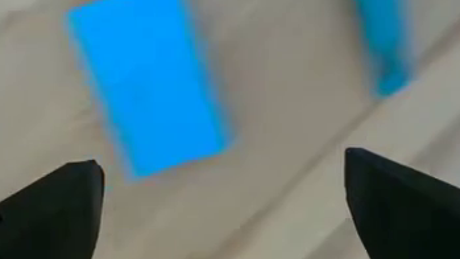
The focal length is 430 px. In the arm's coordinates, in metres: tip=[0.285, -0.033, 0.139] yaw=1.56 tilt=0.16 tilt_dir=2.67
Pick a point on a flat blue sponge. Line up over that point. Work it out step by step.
Flat blue sponge: pixel (148, 75)
Where the gripper would land: (182, 76)
Gap right in the image ≈ -0.019 m
Gap up in the image ≈ 0.001 m
Image right, in the arm's axes = (cos(yaw), sin(yaw)) = (cos(1.56), sin(1.56)) = (0.011, 1.000)
Image up, in the arm's axes = (-sin(yaw), cos(yaw)) = (-1.000, 0.011)
Move = gap right × image right + gap up × image up = -0.019 × (0.011, 1.000) + 0.001 × (-1.000, 0.011) = (-0.001, -0.019) m
Goal = tip + move = (0.285, -0.033) + (-0.001, -0.019) = (0.284, -0.052) m
Length of the move = √((-0.001)² + (-0.019)²) = 0.019 m
Already lined up (within 0.02 m)? 0.019 < 0.02, so yes
